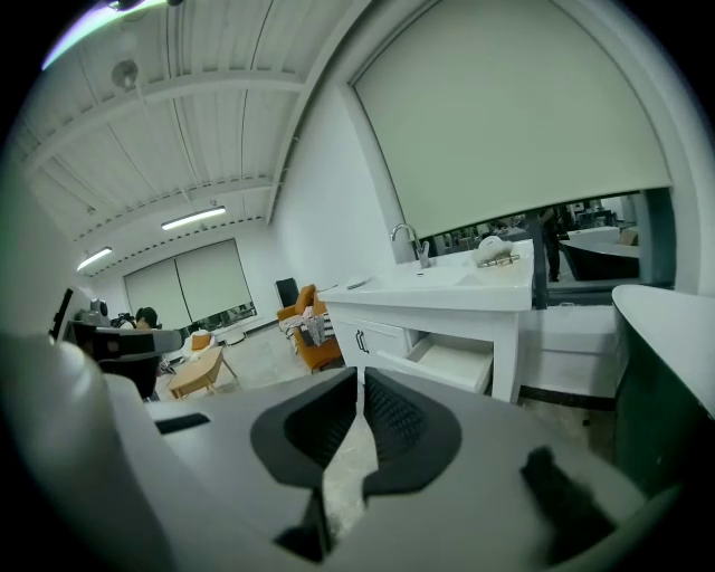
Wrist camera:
How far does the camera sit from the spot at pixel x=274, y=291? Answer in centimeters. Answer in JSON. Answer: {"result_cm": 426.4}
Camera distance of the drawer seen at x=447, y=362? Answer in centimeters. Answer in JSON. Answer: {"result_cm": 48.2}
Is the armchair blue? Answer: No, the armchair is orange.
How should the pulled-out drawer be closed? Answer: Push its front gently and evenly until it slides fully in.
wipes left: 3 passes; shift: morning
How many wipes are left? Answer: 3 passes
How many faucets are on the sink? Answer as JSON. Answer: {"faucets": 1}
